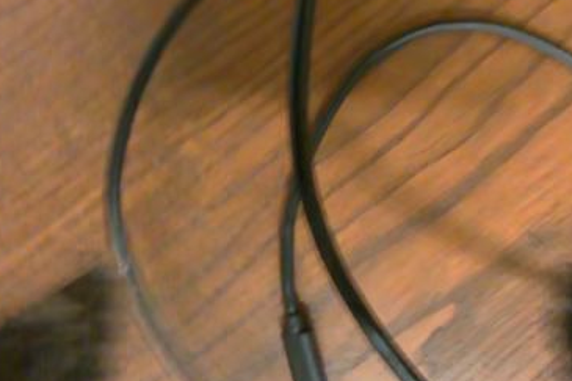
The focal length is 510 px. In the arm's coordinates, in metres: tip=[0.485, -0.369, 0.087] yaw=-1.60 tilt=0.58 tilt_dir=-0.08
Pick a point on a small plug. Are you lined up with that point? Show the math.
Small plug: at (298, 330)
Going straight down, the gripper lands at: (315, 263)
Offset right in the image ≈ -0.005 m
Offset up in the image ≈ -0.022 m
Image right, in the arm's axes = (cos(yaw), sin(yaw)) = (cos(-1.60), sin(-1.60)) = (-0.029, -1.000)
Image up, in the arm's axes = (-sin(yaw), cos(yaw)) = (1.000, -0.029)
Move = offset right × image right + offset up × image up = -0.005 × (-0.029, -1.000) + (-0.022) × (1.000, -0.029) = (-0.022, 0.006) m
Goal = tip + move = (0.485, -0.369) + (-0.022, 0.006) = (0.463, -0.363) m
Distance to move = √((-0.022)² + 0.006²) = 0.023 m
Lined up (within 0.02 m)? 0.023 ≥ 0.02, so no
